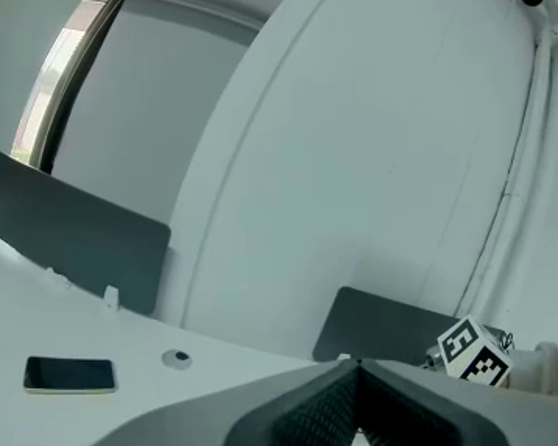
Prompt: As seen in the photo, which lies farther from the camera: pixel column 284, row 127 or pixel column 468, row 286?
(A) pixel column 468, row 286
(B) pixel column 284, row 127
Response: (A)

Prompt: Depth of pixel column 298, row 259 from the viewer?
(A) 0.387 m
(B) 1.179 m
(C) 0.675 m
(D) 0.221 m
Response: (C)

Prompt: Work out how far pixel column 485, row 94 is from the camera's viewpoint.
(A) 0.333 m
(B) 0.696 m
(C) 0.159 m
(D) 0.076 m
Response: (B)

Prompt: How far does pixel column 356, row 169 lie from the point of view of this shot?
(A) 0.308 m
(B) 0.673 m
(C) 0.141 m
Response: (B)

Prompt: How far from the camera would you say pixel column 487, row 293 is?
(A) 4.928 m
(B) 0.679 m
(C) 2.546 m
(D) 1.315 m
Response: (B)

